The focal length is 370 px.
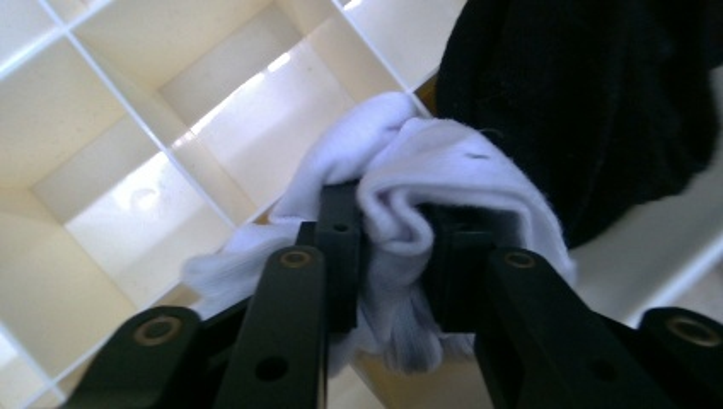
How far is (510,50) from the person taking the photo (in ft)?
0.227

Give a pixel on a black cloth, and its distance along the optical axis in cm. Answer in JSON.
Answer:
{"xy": [589, 94], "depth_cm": 6.5}

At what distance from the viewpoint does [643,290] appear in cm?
7.8

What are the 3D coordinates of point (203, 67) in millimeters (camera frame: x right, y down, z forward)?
(-59, -51, 137)

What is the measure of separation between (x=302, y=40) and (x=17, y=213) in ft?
0.369

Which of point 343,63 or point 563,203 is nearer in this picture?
point 563,203

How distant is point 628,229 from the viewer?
0.091 metres

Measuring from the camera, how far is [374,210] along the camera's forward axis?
67 mm

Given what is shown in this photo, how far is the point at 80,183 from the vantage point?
13.3 centimetres

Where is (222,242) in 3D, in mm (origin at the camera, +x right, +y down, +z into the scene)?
(-52, 14, 138)

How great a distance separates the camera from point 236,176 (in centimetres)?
13.9

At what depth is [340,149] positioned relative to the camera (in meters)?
0.073

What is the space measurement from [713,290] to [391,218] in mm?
180

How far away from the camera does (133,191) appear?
0.135 meters

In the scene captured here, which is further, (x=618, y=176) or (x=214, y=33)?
(x=214, y=33)

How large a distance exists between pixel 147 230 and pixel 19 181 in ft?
0.138

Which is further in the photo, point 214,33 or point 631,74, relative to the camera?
point 214,33

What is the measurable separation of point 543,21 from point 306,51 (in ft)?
0.313
